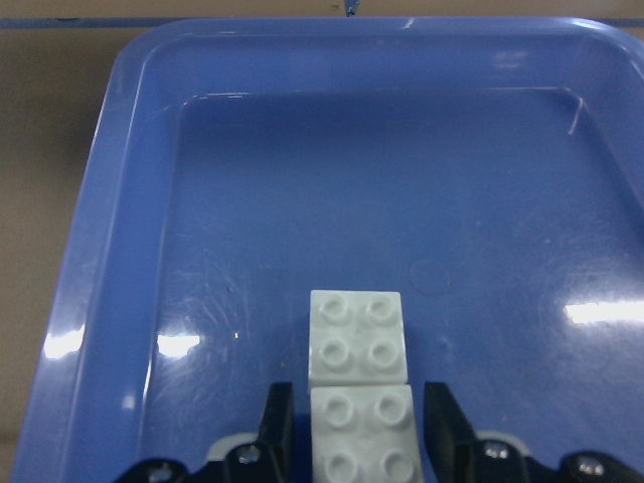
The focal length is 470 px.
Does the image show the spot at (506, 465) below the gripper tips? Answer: Yes.
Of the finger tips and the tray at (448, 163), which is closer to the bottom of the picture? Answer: The finger tips are nearer the bottom of the picture than the tray at (448, 163).
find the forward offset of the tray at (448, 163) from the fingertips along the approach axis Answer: 8.0 cm along the approach axis.
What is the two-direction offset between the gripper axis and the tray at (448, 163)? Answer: Move 4.8 cm to the right and 8.9 cm up.
